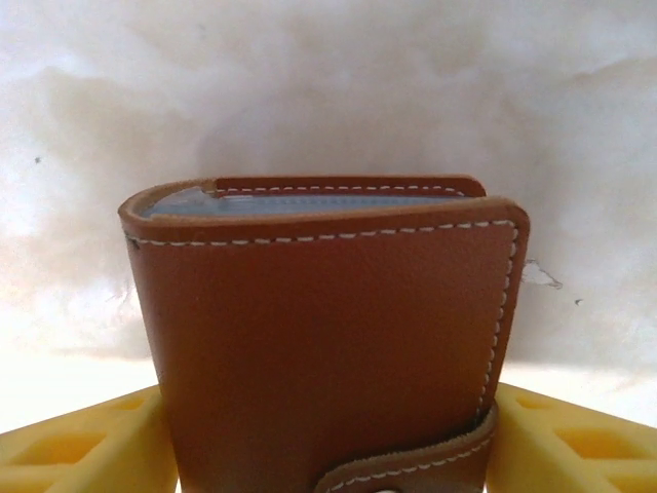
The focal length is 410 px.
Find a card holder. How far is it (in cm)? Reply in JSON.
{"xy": [319, 329], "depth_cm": 6.9}
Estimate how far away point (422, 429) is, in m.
0.079
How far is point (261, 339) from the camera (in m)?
0.069
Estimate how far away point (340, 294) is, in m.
0.068
